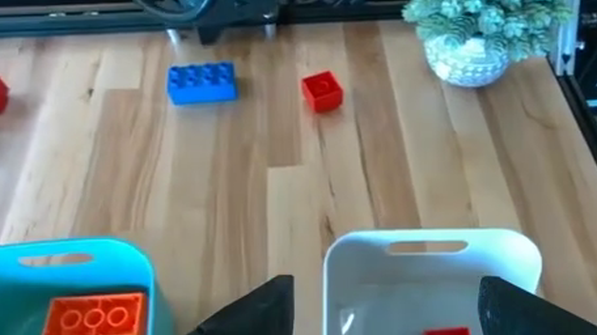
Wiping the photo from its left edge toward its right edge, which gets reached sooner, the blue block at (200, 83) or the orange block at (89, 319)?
the orange block
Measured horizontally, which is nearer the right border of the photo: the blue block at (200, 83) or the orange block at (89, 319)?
the blue block
